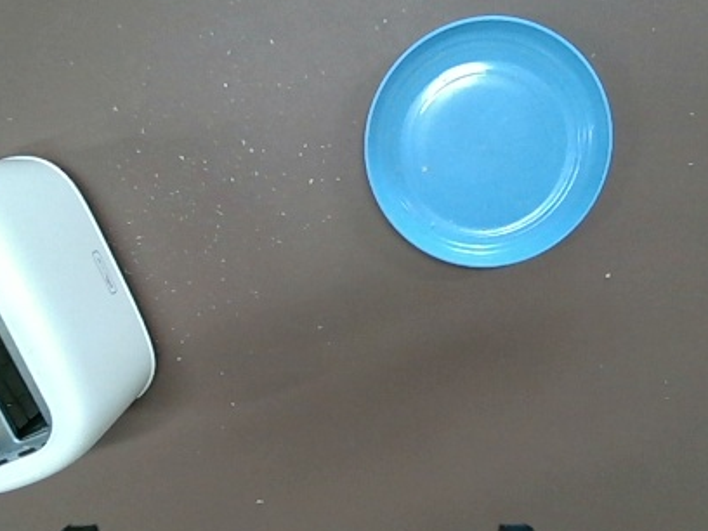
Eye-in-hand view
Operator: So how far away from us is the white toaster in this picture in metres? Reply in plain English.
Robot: 0.482 metres from the camera.
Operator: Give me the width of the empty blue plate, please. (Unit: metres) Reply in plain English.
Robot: My estimate is 0.198 metres.
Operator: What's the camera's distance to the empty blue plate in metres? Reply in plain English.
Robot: Depth: 0.552 metres.
